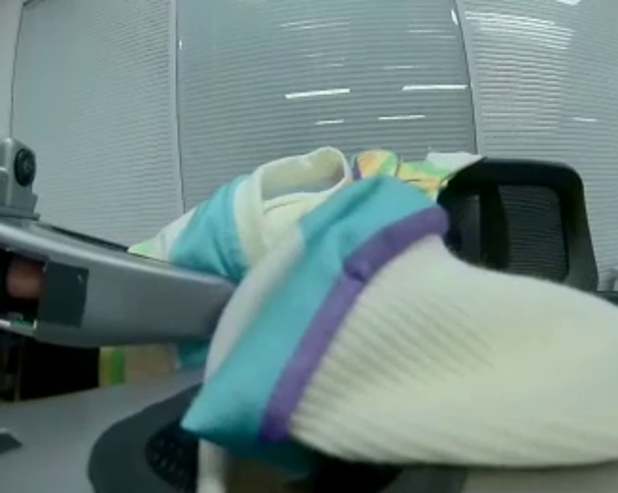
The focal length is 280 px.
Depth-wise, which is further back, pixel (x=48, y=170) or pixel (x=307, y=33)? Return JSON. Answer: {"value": "pixel (x=48, y=170)"}
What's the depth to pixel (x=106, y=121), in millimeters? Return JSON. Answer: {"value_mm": 900}
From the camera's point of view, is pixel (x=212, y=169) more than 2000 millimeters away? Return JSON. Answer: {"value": false}
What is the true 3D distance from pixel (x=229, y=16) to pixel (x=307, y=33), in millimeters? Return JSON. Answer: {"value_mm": 294}
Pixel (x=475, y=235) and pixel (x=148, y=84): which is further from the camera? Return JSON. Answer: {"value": "pixel (x=148, y=84)"}
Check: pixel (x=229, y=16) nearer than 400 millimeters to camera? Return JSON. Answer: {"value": false}
